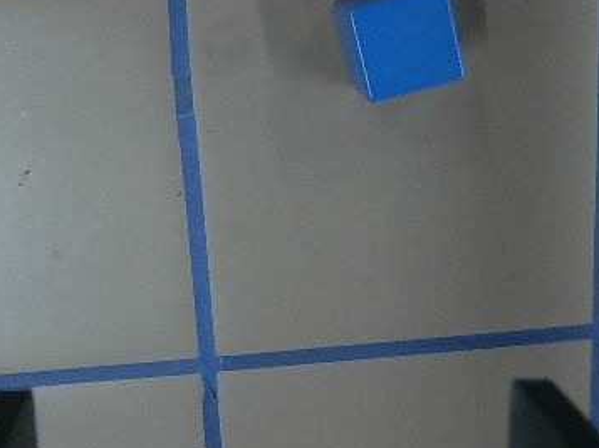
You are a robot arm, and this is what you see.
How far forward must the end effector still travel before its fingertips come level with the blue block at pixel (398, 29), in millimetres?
231

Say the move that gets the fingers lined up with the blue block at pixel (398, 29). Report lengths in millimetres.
79 right, 77 up

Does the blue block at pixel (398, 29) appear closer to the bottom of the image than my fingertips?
no

